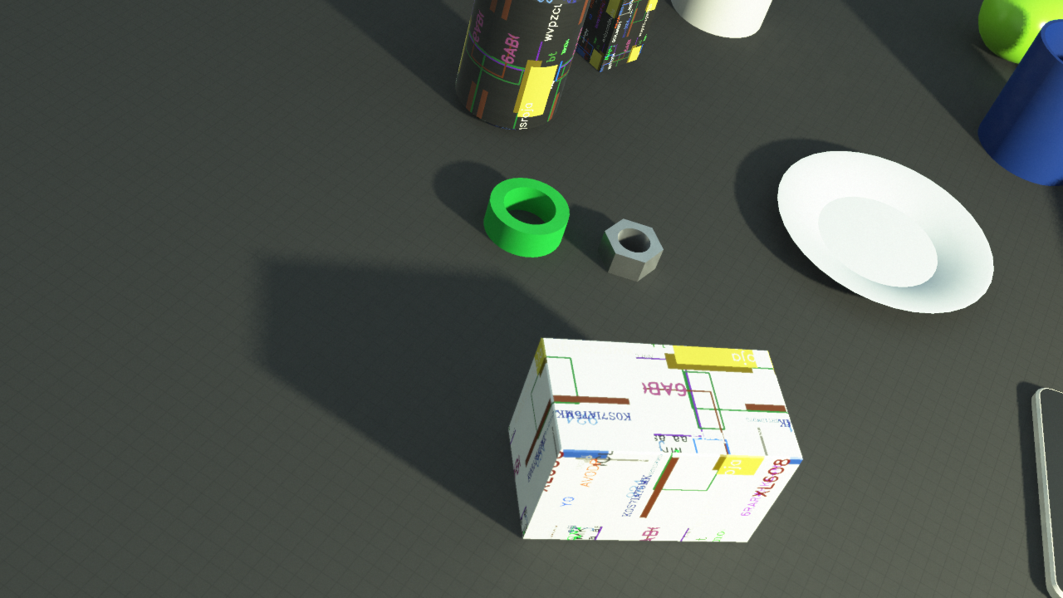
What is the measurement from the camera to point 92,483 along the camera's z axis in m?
0.555

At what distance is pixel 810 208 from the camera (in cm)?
80.2

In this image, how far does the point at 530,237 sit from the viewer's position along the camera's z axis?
0.709 meters

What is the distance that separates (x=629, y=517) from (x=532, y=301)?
16.0 centimetres

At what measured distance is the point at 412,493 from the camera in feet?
1.939

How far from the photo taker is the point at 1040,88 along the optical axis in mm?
858

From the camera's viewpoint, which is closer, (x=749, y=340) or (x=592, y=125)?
(x=749, y=340)

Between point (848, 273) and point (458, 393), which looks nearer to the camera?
point (458, 393)

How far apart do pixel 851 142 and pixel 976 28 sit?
24.5cm

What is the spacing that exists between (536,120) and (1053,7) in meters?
0.456

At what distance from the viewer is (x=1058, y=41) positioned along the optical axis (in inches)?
35.29

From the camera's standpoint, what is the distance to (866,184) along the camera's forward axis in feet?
2.733

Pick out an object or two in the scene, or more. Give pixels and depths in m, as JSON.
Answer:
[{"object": "box", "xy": [649, 442], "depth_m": 0.549}]

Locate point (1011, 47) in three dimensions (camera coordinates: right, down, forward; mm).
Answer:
(387, -202, 978)

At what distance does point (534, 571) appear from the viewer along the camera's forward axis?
577 millimetres

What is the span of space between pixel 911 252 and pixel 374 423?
391 mm

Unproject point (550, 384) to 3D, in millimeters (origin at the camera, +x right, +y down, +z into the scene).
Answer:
(9, 39, 560)

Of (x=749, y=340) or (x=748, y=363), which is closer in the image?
(x=748, y=363)
